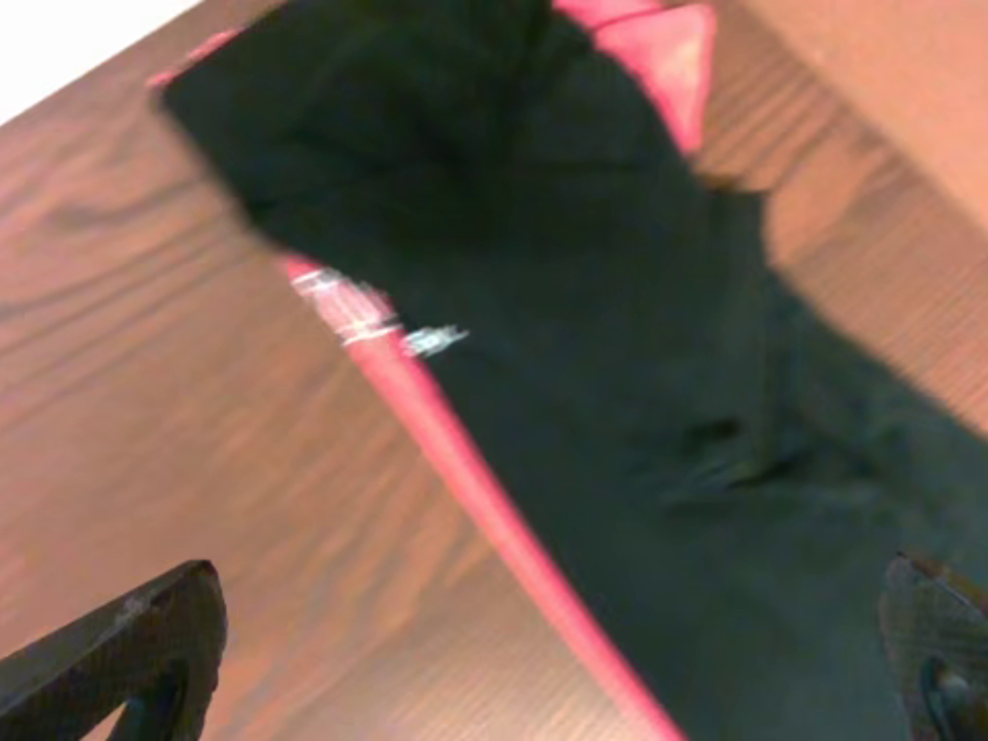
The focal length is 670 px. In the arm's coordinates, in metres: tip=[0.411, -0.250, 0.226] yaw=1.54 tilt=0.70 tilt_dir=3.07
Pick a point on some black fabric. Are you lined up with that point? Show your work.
Black fabric: at (435, 145)
Spot straight below the gripper: (530, 571)
Error right in the picture ≈ -0.054 m
Error up in the picture ≈ 0.211 m
Picture right, in the arm's axes = (cos(yaw), sin(yaw)) = (cos(1.54), sin(1.54)) = (0.031, 1.000)
Picture up, in the arm's axes = (-sin(yaw), cos(yaw)) = (-1.000, 0.031)
Move = error right * picture right + error up * picture up = -0.054 * (0.031, 1.000) + 0.211 * (-1.000, 0.031) = (-0.213, -0.047) m
Target = tip + move = (0.411, -0.250) + (-0.213, -0.047) = (0.198, -0.297) m
Distance to move = sqrt((-0.213)^2 + (-0.047)^2) = 0.218 m
Lined up (within 0.02 m)? 0.218 >= 0.02, so no
